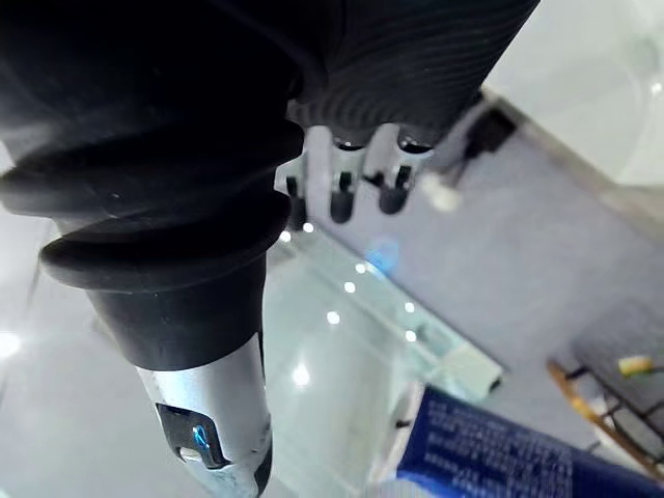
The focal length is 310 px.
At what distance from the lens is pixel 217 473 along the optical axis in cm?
9.1

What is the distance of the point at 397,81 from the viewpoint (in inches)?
3.27

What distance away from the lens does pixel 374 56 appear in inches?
2.95

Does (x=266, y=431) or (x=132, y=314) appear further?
(x=266, y=431)

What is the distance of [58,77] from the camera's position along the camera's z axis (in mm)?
43

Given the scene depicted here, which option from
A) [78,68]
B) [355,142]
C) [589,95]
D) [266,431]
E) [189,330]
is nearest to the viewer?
[78,68]

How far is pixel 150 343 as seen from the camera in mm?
65

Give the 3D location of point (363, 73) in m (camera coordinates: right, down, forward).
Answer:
(0.010, -0.048, 0.080)

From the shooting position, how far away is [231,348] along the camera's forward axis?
70mm

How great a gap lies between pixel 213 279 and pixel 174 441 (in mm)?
56

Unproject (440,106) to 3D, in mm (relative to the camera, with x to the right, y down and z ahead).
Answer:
(33, -44, 89)

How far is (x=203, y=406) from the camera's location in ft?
0.248

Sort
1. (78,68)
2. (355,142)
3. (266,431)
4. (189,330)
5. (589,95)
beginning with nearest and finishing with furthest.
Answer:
1. (78,68)
2. (189,330)
3. (266,431)
4. (355,142)
5. (589,95)

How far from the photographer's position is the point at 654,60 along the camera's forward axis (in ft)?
0.953

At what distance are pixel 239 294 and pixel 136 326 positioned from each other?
0.82 inches

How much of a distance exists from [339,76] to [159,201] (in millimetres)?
56

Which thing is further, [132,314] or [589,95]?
[589,95]

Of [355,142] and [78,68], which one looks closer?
[78,68]

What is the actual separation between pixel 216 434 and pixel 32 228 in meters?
0.942

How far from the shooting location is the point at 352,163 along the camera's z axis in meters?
0.146

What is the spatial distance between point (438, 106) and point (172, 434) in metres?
0.116

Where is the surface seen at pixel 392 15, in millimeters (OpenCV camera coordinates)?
(14, -51, 64)

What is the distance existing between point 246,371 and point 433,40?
0.289 feet
